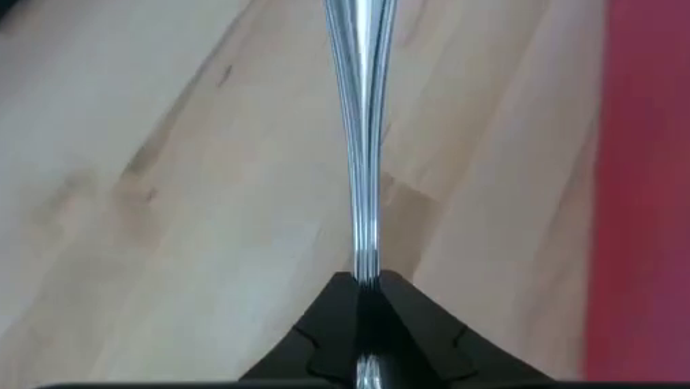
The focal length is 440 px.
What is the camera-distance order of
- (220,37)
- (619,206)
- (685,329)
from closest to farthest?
(685,329) < (619,206) < (220,37)

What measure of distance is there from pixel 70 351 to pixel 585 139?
0.793 feet

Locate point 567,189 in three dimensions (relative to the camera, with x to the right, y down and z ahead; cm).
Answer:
(10.1, -0.2, 20.3)

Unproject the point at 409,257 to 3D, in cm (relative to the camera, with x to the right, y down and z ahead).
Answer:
(2.7, 2.7, 18.8)

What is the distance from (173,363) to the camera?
6.58 inches

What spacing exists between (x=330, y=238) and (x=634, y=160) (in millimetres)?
128

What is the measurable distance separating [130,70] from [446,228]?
0.163 m

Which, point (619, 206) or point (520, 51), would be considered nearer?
point (619, 206)

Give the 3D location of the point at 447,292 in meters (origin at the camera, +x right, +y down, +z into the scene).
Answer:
(0.043, 0.041, 0.184)

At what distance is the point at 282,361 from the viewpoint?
0.204ft

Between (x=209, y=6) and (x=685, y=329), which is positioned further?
(x=209, y=6)

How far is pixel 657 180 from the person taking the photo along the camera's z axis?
0.164 meters

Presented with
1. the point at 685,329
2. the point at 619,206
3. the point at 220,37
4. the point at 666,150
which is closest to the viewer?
the point at 685,329

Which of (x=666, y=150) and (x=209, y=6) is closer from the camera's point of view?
(x=666, y=150)

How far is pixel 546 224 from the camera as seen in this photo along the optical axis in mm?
197

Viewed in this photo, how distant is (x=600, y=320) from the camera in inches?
6.99

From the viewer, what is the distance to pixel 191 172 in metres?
0.192

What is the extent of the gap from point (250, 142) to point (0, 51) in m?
0.128

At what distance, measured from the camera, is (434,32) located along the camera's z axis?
225mm

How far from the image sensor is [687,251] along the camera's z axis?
0.139 metres

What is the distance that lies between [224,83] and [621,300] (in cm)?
18.9

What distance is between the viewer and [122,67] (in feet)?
0.676

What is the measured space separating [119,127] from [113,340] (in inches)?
3.66
